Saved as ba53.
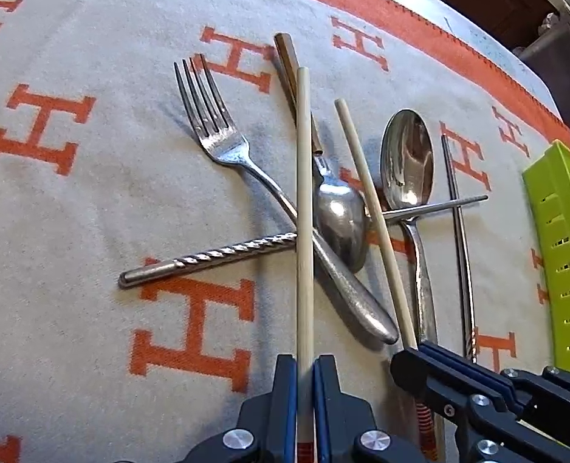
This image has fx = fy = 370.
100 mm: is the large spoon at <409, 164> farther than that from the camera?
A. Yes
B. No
A
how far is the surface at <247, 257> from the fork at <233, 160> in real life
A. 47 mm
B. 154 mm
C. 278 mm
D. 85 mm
A
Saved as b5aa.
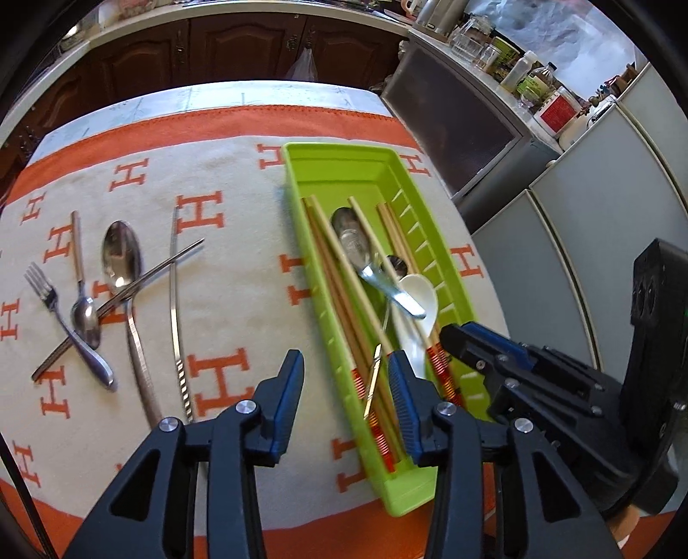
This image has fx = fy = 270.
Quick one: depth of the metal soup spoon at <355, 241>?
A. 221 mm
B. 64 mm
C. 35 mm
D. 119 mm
A
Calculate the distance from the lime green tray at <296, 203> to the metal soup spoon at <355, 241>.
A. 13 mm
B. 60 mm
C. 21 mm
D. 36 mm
B
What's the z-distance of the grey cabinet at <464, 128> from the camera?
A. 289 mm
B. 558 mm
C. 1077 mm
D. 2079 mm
B
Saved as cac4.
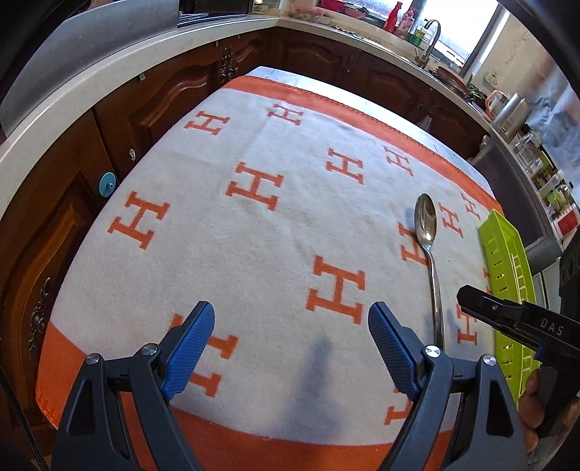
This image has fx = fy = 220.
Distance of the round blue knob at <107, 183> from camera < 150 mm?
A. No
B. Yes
A
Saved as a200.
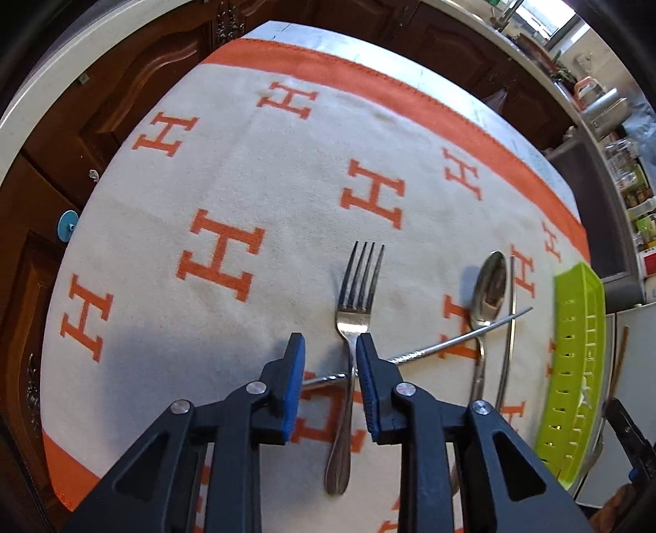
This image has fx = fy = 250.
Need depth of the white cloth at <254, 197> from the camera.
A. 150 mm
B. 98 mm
A
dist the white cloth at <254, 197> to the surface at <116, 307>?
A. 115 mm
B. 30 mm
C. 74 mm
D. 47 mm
A
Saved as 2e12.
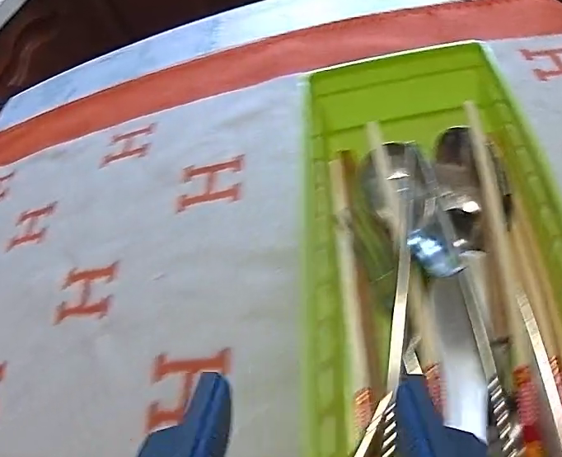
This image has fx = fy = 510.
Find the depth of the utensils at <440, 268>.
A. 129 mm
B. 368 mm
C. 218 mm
C
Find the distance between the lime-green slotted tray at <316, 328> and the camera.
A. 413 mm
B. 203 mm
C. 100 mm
B
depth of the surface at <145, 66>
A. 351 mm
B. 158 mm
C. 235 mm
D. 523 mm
D
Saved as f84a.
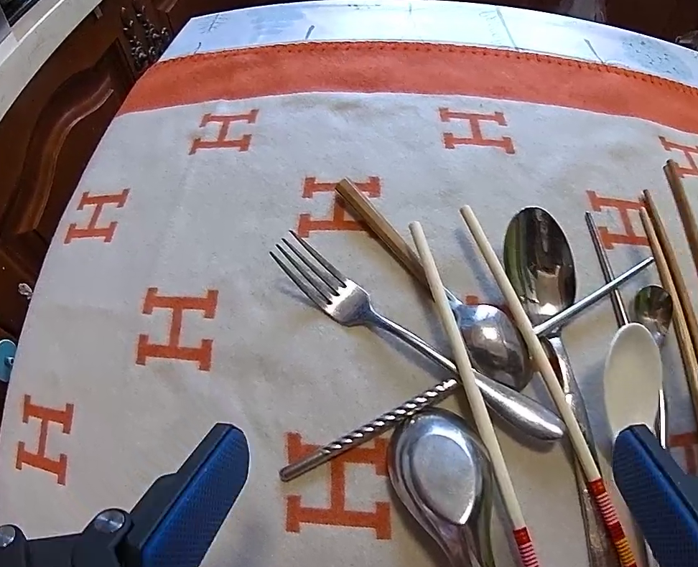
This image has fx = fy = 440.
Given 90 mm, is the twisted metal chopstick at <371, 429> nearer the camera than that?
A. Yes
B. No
B
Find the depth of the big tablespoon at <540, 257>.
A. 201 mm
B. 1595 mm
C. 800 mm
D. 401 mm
A
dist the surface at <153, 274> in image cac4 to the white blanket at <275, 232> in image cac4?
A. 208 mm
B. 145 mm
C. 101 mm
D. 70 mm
C
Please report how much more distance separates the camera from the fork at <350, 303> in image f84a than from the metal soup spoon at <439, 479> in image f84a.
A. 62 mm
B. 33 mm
A
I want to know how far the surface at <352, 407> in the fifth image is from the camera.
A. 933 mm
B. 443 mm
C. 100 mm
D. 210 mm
D
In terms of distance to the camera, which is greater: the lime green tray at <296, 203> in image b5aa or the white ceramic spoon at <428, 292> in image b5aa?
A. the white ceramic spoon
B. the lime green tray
A
